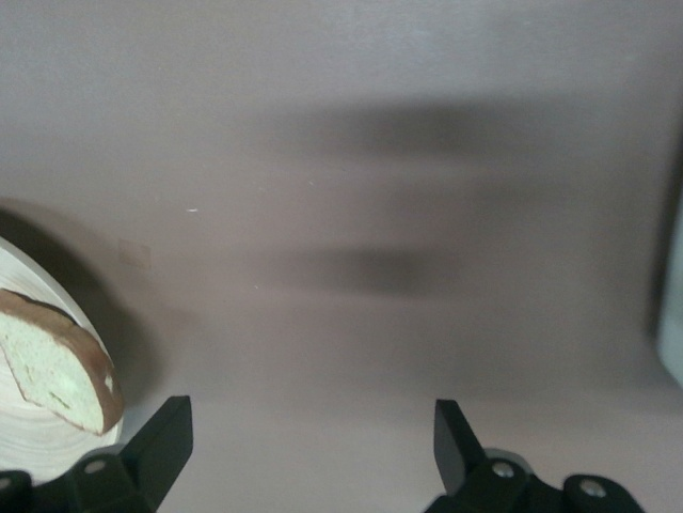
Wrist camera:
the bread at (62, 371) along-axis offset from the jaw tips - 17.0 cm
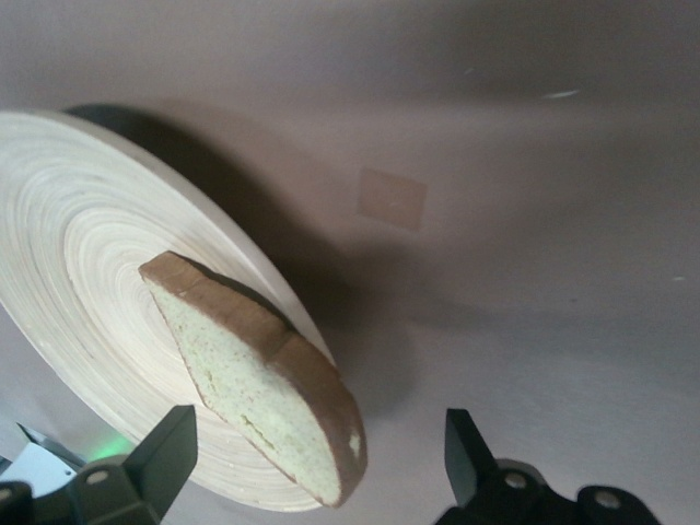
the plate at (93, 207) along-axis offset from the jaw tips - 9.2 cm
